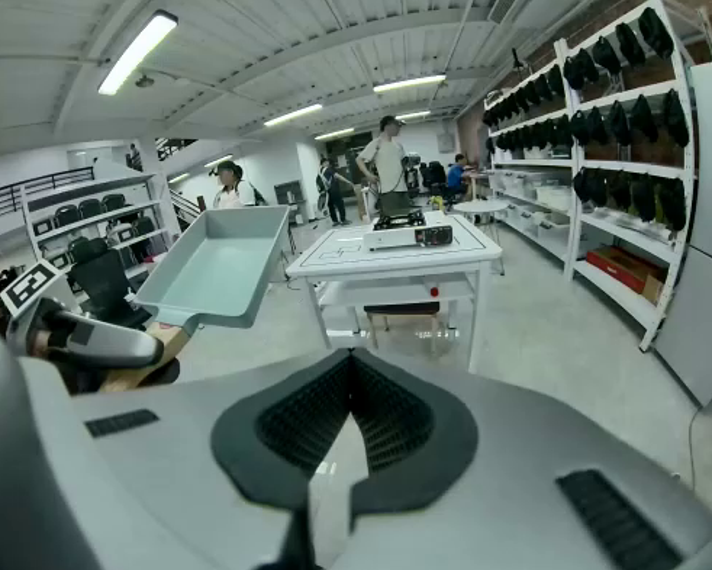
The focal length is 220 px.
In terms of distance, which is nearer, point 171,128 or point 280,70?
point 280,70

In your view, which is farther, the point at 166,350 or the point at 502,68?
the point at 502,68

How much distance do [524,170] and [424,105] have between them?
12.799ft

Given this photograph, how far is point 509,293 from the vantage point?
1650 mm

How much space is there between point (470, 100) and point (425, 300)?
228.37 inches

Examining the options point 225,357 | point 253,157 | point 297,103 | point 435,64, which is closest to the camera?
point 225,357

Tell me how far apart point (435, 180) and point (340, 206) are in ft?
8.476

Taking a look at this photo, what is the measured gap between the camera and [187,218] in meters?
5.320

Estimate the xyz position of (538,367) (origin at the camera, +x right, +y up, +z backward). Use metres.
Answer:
(1.016, -0.505, -1.023)

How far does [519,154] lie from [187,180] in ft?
24.989

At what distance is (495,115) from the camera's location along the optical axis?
2.122 meters

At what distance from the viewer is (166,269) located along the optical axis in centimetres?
25.2

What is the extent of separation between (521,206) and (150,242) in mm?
5629

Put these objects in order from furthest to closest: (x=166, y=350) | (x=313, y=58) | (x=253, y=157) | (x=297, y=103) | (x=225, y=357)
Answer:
1. (x=253, y=157)
2. (x=297, y=103)
3. (x=313, y=58)
4. (x=225, y=357)
5. (x=166, y=350)

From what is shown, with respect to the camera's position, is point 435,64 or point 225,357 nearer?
point 225,357

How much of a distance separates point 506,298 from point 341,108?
204.20 inches

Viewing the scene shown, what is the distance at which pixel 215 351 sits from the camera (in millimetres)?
1708

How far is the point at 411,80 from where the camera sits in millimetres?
2556

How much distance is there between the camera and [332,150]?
4896 mm

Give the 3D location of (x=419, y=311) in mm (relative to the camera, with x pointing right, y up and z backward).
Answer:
(309, -131, -1057)

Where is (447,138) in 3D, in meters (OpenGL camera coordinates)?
(2.372, 3.650, -4.552)

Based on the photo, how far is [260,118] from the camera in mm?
3863

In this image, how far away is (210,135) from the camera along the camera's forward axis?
3588 mm
